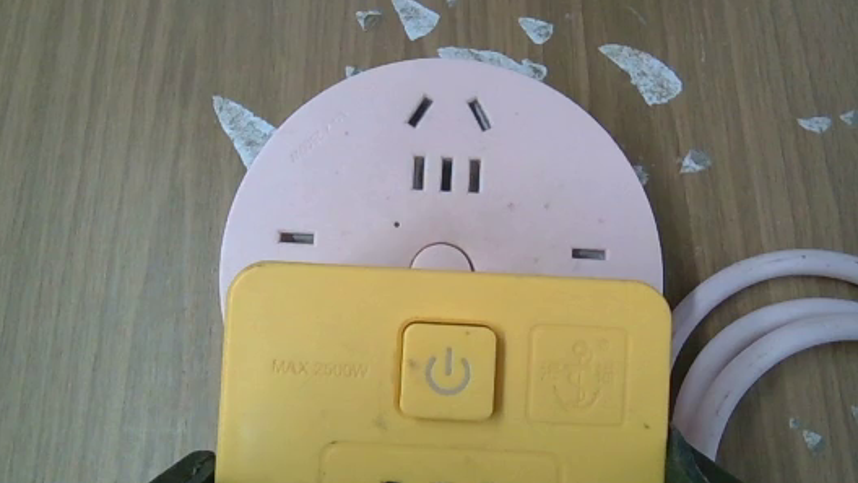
A laser rangefinder at the camera fires one pulse that strikes both the yellow adapter at (444, 439) and the round pink socket at (444, 155). Does the reflection off the yellow adapter at (444, 439) come back earlier?
1: no 2: yes
Answer: 2
Suppose the yellow adapter at (444, 439) and the round pink socket at (444, 155) traded spots. Would the yellow adapter at (444, 439) then be nearer the camera than the round pink socket at (444, 155)?
1: no 2: yes
Answer: 1
With y growing downward, would a filter keeping objects whose y is greater than the y of the yellow adapter at (444, 439) keep the round pink socket at (444, 155)?
1: no 2: yes
Answer: 1
